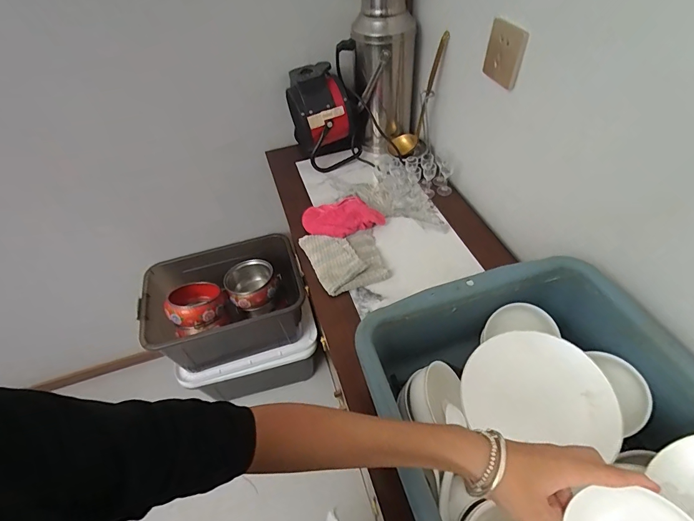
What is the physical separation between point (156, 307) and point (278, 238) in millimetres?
463

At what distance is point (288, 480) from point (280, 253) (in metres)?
0.830

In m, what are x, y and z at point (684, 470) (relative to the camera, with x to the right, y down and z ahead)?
(0.372, 0.231, 0.410)

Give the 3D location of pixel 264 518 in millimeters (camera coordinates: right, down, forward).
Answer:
(-284, 894, 1289)

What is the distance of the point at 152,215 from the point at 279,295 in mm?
547

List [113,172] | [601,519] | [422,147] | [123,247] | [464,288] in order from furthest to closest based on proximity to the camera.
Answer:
[123,247]
[422,147]
[113,172]
[464,288]
[601,519]

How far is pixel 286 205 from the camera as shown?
3.651 feet

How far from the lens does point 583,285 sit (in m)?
0.568

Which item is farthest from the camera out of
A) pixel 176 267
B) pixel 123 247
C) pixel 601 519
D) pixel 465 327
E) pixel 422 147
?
pixel 176 267

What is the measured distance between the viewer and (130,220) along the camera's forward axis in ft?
3.334

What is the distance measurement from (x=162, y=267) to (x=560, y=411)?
1248 millimetres

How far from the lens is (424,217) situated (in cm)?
89.4

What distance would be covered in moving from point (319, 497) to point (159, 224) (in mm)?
1082

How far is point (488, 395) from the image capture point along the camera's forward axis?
0.492 metres

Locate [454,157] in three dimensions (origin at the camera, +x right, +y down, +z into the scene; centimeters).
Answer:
(26.9, -25.8, 93.4)

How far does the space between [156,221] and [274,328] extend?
1.811 ft

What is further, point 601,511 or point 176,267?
point 176,267

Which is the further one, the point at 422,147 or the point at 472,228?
the point at 422,147

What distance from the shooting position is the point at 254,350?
134.7cm

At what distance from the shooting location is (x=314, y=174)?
3.361ft

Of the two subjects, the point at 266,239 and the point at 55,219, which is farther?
the point at 266,239

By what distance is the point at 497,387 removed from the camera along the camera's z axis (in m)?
0.495

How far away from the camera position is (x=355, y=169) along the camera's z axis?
103.9 cm
